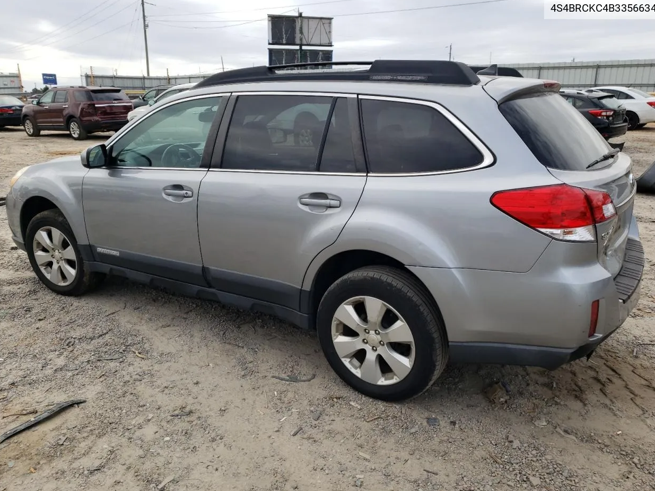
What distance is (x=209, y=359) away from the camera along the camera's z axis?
359 cm

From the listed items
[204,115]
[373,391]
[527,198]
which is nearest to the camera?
[527,198]

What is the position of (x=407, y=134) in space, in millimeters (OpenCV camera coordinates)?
(415, -576, 2867)

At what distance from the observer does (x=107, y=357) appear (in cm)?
361

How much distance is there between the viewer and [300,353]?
3677mm

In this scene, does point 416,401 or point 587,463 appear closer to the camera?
point 587,463

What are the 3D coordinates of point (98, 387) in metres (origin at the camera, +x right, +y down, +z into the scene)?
(-1.35, 0.84, 3.24)

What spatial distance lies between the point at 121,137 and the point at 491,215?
111 inches

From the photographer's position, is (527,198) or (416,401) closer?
(527,198)

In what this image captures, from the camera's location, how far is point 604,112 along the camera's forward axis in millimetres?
14138

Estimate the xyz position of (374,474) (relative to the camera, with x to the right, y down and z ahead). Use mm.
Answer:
(218, 1057, 2533)

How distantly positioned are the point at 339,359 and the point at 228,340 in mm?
1043

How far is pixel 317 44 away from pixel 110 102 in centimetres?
1227

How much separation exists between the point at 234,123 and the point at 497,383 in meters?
2.27

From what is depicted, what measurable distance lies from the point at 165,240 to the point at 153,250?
0.55 ft

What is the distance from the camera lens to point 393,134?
2.91 metres

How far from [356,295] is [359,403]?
0.64 metres

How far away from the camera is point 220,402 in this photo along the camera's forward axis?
10.2ft

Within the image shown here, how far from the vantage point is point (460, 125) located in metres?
2.70

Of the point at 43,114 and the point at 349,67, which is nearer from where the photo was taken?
the point at 349,67

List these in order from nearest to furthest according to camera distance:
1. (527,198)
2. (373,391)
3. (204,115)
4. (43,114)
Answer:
(527,198) < (373,391) < (204,115) < (43,114)

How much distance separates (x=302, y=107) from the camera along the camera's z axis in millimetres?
3244

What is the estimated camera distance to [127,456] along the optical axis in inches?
104
